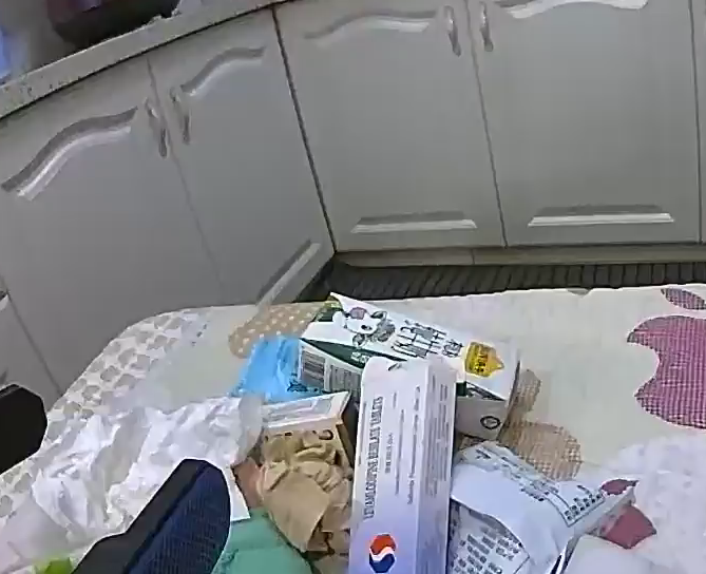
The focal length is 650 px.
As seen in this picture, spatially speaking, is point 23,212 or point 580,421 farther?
point 23,212

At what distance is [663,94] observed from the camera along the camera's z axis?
1.17 meters

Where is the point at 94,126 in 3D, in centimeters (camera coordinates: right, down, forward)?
(-43.3, -25.6, 98.9)

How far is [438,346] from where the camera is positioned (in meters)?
0.36

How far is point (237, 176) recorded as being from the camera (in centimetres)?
134.3

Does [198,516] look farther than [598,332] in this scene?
No

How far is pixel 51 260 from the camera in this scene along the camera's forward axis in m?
0.92

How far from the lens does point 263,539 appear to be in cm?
28.4

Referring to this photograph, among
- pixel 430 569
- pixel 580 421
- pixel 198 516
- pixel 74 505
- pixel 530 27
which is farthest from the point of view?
pixel 530 27

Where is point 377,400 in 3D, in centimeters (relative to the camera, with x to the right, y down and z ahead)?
(1.1, 5.6, 32.0)

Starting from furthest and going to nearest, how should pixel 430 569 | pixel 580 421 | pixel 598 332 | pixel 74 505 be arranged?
pixel 598 332 > pixel 580 421 > pixel 74 505 > pixel 430 569

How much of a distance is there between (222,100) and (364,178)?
0.44m

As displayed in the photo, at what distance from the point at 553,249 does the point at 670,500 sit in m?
1.25

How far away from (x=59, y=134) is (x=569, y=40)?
96.7cm

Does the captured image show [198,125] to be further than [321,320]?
Yes

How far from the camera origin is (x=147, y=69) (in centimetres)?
108.9

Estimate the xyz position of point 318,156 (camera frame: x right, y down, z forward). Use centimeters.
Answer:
(-9.1, -31.9, 159.2)

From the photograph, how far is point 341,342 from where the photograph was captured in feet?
1.18

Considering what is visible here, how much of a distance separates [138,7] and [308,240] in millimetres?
701

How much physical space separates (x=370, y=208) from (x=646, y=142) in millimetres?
686

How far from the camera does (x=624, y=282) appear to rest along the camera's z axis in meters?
1.34

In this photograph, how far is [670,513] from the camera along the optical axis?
27.3 centimetres

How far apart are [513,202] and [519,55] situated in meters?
0.35
